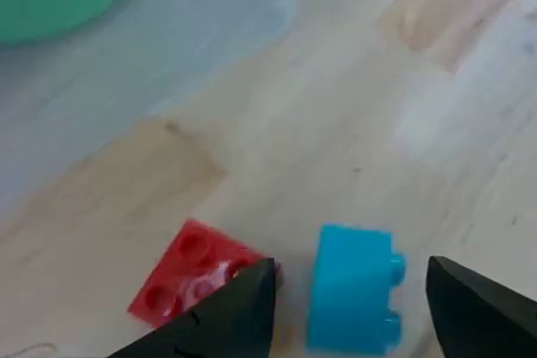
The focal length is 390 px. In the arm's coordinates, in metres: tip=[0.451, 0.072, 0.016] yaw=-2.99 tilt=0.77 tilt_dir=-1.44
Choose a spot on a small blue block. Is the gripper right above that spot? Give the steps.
Small blue block: pixel (354, 323)
Where the gripper would land: (359, 281)
Error right in the image: about -0.003 m
Error up in the image: about -0.013 m
Image right, in the arm's axes = (cos(yaw), sin(yaw)) = (cos(-2.99), sin(-2.99)) = (-0.989, -0.151)
Image up, in the arm's axes = (-sin(yaw), cos(yaw)) = (0.151, -0.989)
Move = error right * image right + error up * image up = -0.003 * (-0.989, -0.151) + (-0.013) * (0.151, -0.989) = (0.001, 0.013) m
New position = tip + move = (0.451, 0.072) + (0.001, 0.013) = (0.452, 0.085) m
Length of the move = sqrt(0.001^2 + 0.013^2) = 0.013 m
Lined up (within 0.02 m)? 0.013 < 0.02, so yes
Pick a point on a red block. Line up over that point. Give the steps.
Red block: pixel (202, 261)
Where the gripper would land: (359, 281)
Error right in the image: about -0.045 m
Error up in the image: about 0.005 m
Image right, in the arm's axes = (cos(yaw), sin(yaw)) = (cos(-2.99), sin(-2.99)) = (-0.989, -0.151)
Image up, in the arm's axes = (-sin(yaw), cos(yaw)) = (0.151, -0.989)
Move = error right * image right + error up * image up = -0.045 * (-0.989, -0.151) + 0.005 * (0.151, -0.989) = (0.045, 0.002) m
New position = tip + move = (0.451, 0.072) + (0.045, 0.002) = (0.496, 0.074) m
Length of the move = sqrt(0.045^2 + 0.002^2) = 0.045 m
Lined up already (within 0.02 m)? 0.045 >= 0.02, so no
